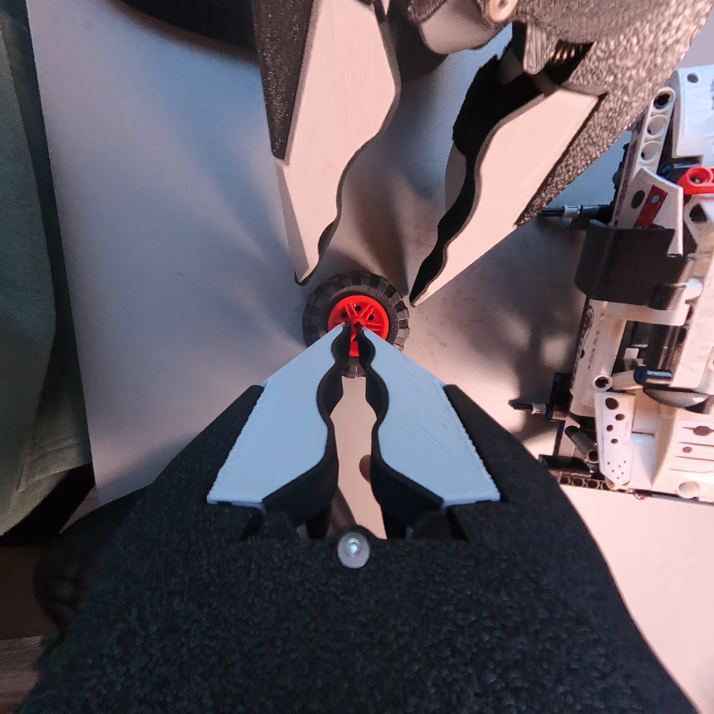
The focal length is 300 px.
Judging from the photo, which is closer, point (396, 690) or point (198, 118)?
point (396, 690)

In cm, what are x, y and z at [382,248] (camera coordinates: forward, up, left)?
(16.8, 6.1, -1.4)

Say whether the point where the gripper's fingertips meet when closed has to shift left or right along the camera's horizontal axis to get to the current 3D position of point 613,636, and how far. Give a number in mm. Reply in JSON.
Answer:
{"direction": "right", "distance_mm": 39}

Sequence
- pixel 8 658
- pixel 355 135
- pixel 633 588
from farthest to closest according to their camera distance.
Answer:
pixel 8 658, pixel 633 588, pixel 355 135

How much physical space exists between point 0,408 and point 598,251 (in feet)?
0.821

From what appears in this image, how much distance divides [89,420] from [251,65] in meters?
0.204

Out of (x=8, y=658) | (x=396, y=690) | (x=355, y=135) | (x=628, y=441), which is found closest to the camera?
(x=396, y=690)

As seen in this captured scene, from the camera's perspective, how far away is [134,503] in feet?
0.563

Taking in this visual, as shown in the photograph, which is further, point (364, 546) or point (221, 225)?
point (221, 225)

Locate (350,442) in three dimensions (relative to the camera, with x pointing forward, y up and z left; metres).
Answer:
(0.192, -0.055, 0.004)

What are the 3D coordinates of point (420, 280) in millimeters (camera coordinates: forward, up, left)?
(149, 38, -31)

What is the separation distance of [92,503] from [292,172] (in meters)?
0.248

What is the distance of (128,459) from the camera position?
0.177 meters

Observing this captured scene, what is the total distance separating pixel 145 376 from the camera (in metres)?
0.169

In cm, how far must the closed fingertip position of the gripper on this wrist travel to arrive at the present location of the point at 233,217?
8.7

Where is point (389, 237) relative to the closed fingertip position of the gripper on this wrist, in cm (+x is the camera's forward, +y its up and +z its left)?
(1.5, 5.3, -1.8)

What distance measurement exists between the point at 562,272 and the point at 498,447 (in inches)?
6.23

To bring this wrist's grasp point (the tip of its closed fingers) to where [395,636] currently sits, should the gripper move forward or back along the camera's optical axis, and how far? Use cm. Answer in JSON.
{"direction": "back", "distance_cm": 11.0}

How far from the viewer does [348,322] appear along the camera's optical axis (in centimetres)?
15.1

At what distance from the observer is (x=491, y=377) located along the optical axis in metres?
0.193

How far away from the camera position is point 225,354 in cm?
17.1

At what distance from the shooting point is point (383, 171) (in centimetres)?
16.0

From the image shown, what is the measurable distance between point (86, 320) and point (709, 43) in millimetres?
368

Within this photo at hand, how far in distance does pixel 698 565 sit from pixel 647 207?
32.7cm

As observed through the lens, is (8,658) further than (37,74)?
Yes

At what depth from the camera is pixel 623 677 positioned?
39 mm

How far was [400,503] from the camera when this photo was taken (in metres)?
0.071
